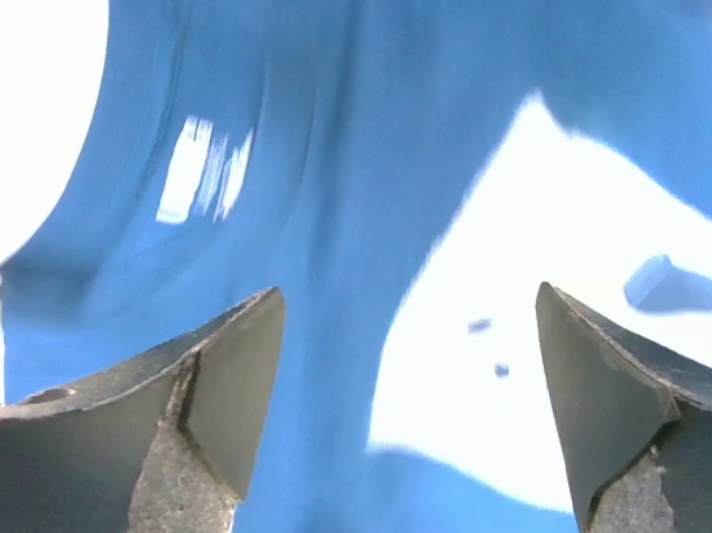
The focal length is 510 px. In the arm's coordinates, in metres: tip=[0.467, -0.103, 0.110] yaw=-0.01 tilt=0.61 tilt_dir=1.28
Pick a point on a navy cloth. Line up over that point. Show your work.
Navy cloth: at (377, 51)
Going straight down, the gripper lands at: (369, 215)
Offset right in the image ~ 0.005 m
Offset up in the image ~ 0.074 m
Image right, in the arm's axes = (cos(yaw), sin(yaw)) = (cos(-0.01), sin(-0.01)) = (1.000, -0.010)
Image up, in the arm's axes = (-sin(yaw), cos(yaw)) = (0.010, 1.000)
Move = offset right * image right + offset up * image up = 0.005 * (1.000, -0.010) + 0.074 * (0.010, 1.000) = (0.006, 0.074) m
New position = tip + move = (0.467, -0.103) + (0.006, 0.074) = (0.473, -0.029) m
Length of the move = sqrt(0.006**2 + 0.074**2) = 0.074 m
Lined up before the move (within 0.02 m)? 0.074 >= 0.02, so no
